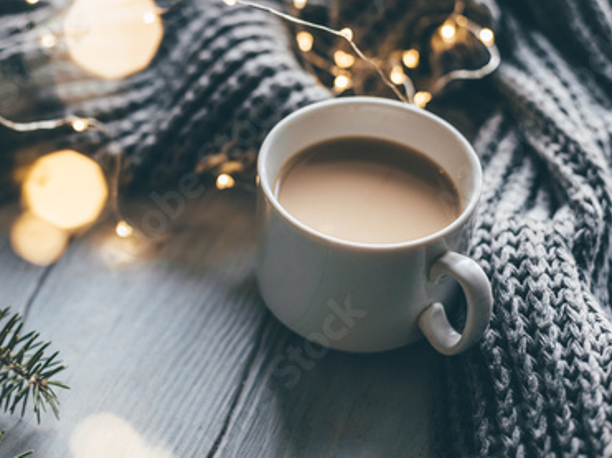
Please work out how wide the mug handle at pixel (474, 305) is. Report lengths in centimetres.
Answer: 2.3 centimetres.
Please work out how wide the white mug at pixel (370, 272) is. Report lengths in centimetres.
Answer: 8.9 centimetres.
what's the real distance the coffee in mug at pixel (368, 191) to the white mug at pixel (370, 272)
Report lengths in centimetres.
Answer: 5.8 centimetres.
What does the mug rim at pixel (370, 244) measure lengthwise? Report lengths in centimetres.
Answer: 8.7 centimetres.
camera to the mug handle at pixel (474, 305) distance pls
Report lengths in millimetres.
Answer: 406 millimetres.
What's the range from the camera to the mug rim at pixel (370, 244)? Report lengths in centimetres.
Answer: 41.0 centimetres.
